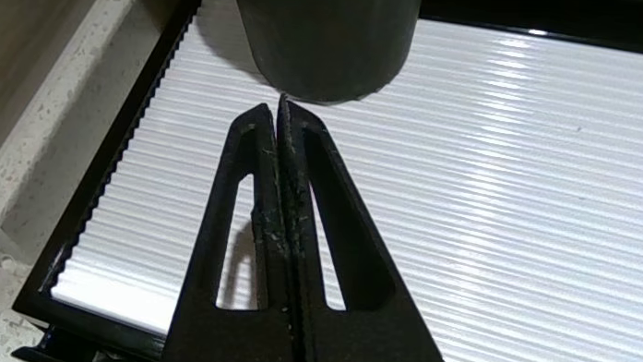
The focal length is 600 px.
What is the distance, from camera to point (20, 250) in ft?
0.793

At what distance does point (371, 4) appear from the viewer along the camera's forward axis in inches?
6.87

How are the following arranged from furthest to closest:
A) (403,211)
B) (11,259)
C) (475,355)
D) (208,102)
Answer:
(11,259), (208,102), (403,211), (475,355)

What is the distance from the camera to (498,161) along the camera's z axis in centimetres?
20.4

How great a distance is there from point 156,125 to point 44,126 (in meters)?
0.066

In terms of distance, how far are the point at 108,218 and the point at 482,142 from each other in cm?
12.7

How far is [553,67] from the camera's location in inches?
8.79

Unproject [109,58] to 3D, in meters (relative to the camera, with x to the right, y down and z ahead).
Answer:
(-0.102, -0.059, 0.276)

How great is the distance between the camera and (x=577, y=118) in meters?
0.212

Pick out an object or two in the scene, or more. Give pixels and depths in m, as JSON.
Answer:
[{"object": "white top panel", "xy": [557, 231], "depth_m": 0.192}]

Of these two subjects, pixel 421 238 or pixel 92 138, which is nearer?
pixel 421 238

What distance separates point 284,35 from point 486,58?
0.080 metres

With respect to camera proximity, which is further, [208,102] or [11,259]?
[11,259]

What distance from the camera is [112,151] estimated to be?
0.680 ft

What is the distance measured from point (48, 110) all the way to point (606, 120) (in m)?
0.215

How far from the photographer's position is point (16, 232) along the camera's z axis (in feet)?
0.771

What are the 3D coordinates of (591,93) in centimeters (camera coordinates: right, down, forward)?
(8.9, -3.0, 21.7)

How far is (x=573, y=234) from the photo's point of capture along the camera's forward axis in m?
0.191
